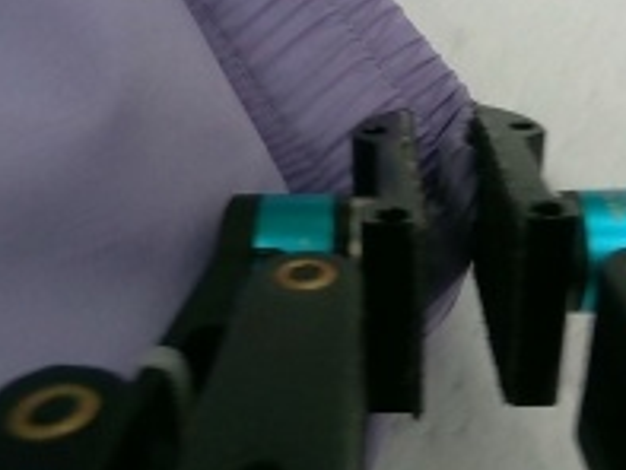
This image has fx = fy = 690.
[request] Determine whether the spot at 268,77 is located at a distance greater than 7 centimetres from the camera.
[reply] yep
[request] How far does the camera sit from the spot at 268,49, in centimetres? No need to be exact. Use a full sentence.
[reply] The camera is separated from the spot at 268,49 by 14 centimetres.
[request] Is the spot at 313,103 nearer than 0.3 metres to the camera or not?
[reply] yep
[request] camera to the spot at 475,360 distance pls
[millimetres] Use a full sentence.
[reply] The camera sees the spot at 475,360 at a depth of 126 millimetres.
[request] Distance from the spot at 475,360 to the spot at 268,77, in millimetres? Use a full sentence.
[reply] Between the spot at 268,77 and the spot at 475,360, the distance is 70 millimetres.
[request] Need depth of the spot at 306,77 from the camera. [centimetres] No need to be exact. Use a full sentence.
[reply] The spot at 306,77 has a depth from the camera of 14 centimetres.
